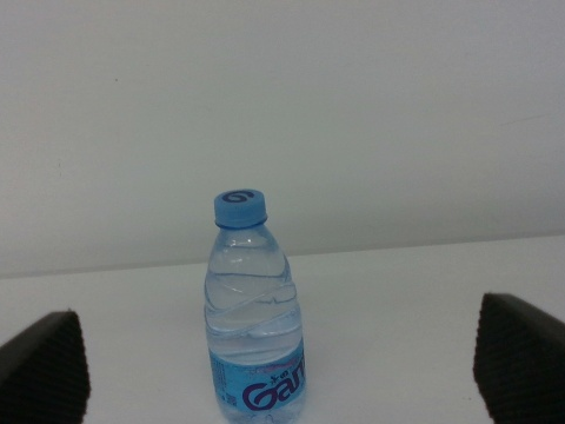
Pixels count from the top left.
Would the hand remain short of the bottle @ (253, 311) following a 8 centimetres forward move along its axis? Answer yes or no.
Yes.
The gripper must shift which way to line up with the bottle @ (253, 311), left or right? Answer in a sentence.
In the photo, the bottle @ (253, 311) is found to the left of the gripper.
